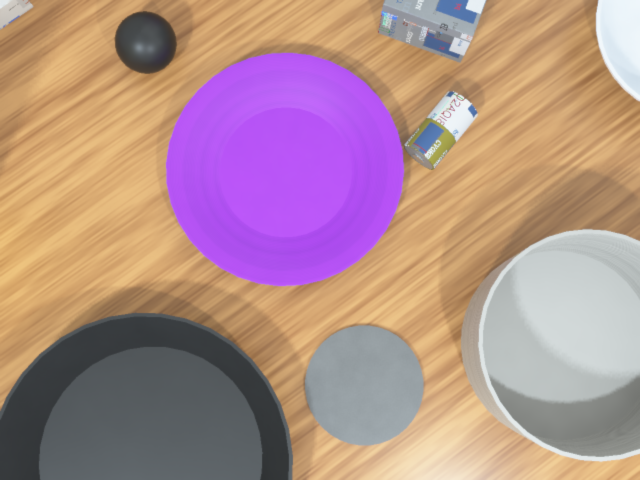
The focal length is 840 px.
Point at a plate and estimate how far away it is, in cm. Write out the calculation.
Pixel: (284, 169)
Edge pixels: (166, 169), (403, 169)
Span in pixels = 403 - 166 = 237 px
Actual span ≈ 20.1 cm
Depth = focal length · actual span / span in pixels = 840 · 20.1 / 237 = 71.2 cm
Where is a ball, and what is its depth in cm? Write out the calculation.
Pixel: (145, 42)
Edge pixels: (146, 11), (146, 73)
Span in pixels = 73 - 11 = 62 px
Actual span ≈ 5.1 cm
Depth = focal length · actual span / span in pixels = 840 · 5.1 / 62 = 69.1 cm
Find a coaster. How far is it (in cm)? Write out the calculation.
Pixel: (364, 385)
Edge pixels: (364, 326), (364, 444)
Span in pixels = 444 - 326 = 118 px
Actual span ≈ 9.8 cm
Depth = focal length · actual span / span in pixels = 840 · 9.8 / 118 = 69.8 cm
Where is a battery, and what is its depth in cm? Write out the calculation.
Pixel: (441, 130)
Edge pixels: (416, 160), (466, 99)
Span in pixels = √((466 - 416)² + (160 - 99)²) = 79 px
Actual span ≈ 6.6 cm
Depth = focal length · actual span / span in pixels = 840 · 6.6 / 79 = 70.2 cm
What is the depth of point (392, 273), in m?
0.72
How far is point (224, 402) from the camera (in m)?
0.70
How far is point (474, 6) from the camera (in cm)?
68.5
